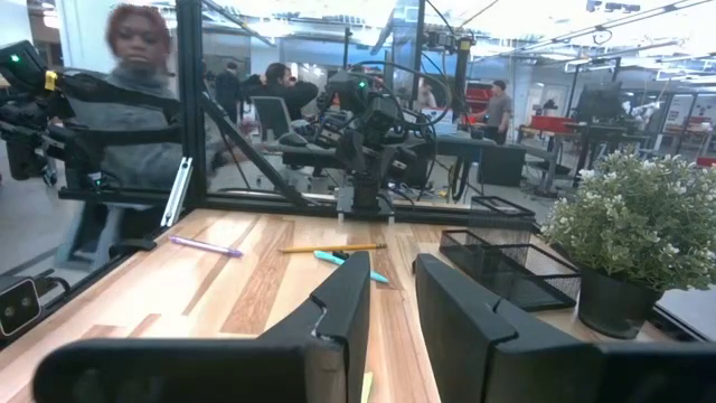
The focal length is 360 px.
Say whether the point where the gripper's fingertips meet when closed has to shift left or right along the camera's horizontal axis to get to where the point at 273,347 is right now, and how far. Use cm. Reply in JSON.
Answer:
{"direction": "left", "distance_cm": 1.9}

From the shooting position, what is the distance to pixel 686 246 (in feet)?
1.142

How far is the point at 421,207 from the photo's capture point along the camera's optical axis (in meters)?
0.840

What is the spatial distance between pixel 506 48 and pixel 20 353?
444.7 cm

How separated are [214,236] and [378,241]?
0.291 metres

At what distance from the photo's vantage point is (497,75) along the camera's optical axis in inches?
156.61

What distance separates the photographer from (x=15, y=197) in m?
2.645

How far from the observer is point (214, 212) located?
0.749 meters

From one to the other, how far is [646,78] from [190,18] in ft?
15.110

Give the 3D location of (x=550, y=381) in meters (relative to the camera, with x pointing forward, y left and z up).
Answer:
(0.045, -0.024, -0.022)

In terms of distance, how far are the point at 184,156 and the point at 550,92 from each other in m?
4.170

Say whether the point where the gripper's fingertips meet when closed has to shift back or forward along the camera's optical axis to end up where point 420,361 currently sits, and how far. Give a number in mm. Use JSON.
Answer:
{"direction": "forward", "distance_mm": 262}

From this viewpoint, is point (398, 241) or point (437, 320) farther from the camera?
point (398, 241)

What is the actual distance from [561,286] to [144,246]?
625mm

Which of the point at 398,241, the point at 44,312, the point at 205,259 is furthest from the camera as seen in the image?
the point at 398,241

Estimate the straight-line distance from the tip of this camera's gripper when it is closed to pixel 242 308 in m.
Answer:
0.375

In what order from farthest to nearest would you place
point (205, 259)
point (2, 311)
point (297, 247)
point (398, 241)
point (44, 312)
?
point (398, 241)
point (297, 247)
point (205, 259)
point (44, 312)
point (2, 311)

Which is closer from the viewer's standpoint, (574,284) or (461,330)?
(461,330)

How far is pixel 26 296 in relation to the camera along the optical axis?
1.175 feet

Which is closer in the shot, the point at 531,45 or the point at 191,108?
the point at 191,108

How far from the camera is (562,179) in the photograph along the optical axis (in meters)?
4.054

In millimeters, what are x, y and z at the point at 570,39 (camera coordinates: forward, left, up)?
(3817, -2223, 1739)

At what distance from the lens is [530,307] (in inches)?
18.75

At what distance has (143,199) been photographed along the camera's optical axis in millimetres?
757

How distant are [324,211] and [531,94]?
3930 millimetres

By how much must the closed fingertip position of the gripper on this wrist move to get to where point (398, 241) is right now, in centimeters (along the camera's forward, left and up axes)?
(57.4, -6.2, -5.1)

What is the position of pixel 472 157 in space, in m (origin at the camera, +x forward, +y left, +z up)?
(1.237, -0.383, 0.159)
